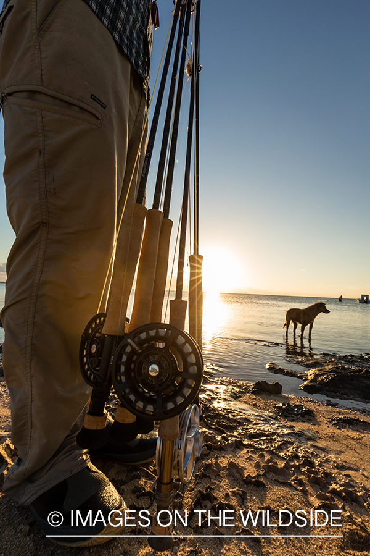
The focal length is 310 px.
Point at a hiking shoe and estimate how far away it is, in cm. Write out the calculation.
Pixel: (81, 509)
Endpoints: (34, 518), (124, 503)
Apparent size = sqrt((124 - 34)**2 + (518 - 503)**2) = 91 px
Physical size ~ 12.8 cm
Distance from the camera = focal length * physical size / apparent size = 310 * 12.8 / 91 = 43.6 cm
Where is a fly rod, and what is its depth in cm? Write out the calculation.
Pixel: (118, 307)
Endpoints: (93, 446), (176, 4)
Apparent size = sqrt((176 - 93)**2 + (446 - 4)**2) = 450 px
Physical size ~ 64.2 cm
Distance from the camera = focal length * physical size / apparent size = 310 * 64.2 / 450 = 44.2 cm
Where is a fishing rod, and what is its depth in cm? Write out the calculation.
Pixel: (152, 356)
Endpoints: (155, 548), (181, 4)
Apparent size = sqrt((181 - 155)**2 + (548 - 4)**2) = 545 px
Physical size ~ 67.6 cm
Distance from the camera = focal length * physical size / apparent size = 310 * 67.6 / 545 = 38.5 cm
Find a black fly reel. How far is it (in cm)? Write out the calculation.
Pixel: (156, 371)
Endpoints: (148, 417), (168, 324)
Apparent size = sqrt((168 - 148)**2 + (417 - 324)**2) = 95 px
Physical size ~ 11.6 cm
Distance from the camera = focal length * physical size / apparent size = 310 * 11.6 / 95 = 37.9 cm
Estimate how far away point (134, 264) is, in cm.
51.1
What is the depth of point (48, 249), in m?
0.49
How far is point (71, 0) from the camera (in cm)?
50.3
